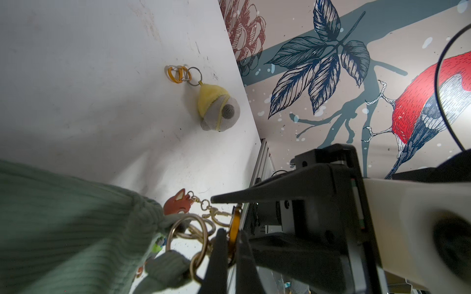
**Left or right: where is the yellow-and-grey plush keychain near (218,107) relative to the jaws? Use a full sentence.**
With respect to the fingers, the yellow-and-grey plush keychain near (218,107) is located on the left.

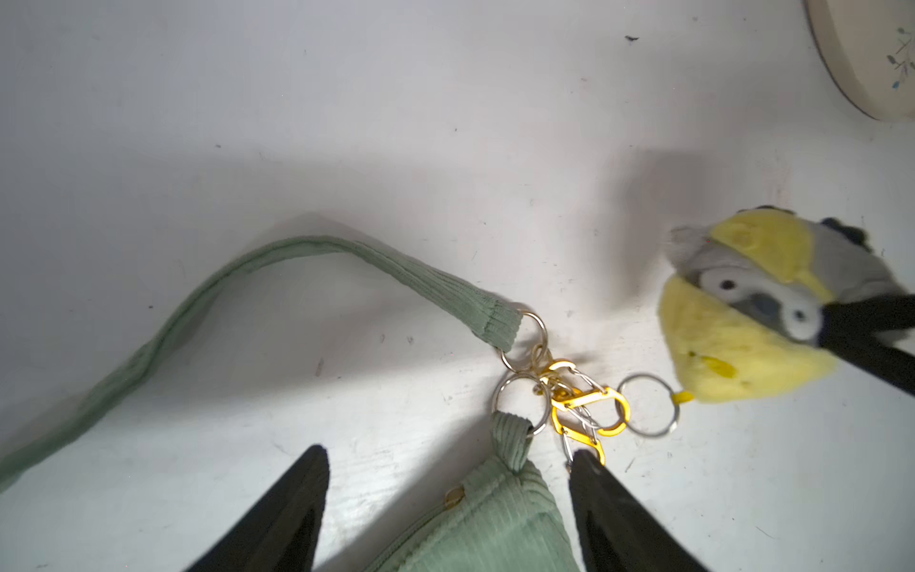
**Left or right: where is the strap near (487,314) relative to the jaws? Use a full sentence.**
With respect to the fingers, the strap near (487,314) is located on the right.

